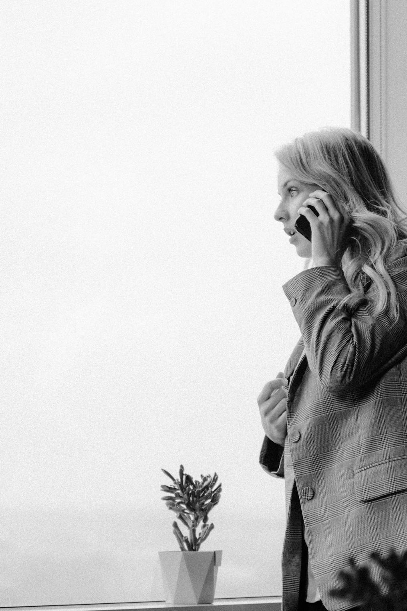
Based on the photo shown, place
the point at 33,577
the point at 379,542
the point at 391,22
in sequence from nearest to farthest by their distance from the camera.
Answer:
the point at 379,542 < the point at 33,577 < the point at 391,22

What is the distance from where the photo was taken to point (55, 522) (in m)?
3.63

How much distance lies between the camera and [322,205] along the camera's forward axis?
297 cm

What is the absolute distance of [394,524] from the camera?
9.13 feet

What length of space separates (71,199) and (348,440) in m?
1.18

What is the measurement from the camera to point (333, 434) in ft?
9.34

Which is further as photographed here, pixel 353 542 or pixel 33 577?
pixel 33 577

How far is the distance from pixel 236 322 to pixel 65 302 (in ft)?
1.70

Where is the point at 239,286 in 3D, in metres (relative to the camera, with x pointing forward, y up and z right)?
(3.96, 0.05, 0.10)

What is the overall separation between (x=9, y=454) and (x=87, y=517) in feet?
0.88

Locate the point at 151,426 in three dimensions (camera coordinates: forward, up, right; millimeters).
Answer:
(3780, -310, -133)

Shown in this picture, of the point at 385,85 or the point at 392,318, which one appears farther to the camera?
the point at 385,85

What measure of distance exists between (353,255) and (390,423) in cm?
37

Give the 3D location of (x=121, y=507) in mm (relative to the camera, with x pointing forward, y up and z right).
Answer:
(3719, -509, -206)

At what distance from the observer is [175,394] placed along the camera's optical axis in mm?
3819

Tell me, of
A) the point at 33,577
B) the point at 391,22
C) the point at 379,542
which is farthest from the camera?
the point at 391,22

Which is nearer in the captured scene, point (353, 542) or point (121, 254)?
point (353, 542)

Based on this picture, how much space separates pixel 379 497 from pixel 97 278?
119 cm

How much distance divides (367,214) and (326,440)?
462 mm

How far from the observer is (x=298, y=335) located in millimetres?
3983

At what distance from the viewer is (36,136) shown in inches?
143

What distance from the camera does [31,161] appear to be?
143 inches

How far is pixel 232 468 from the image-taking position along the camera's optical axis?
388 cm
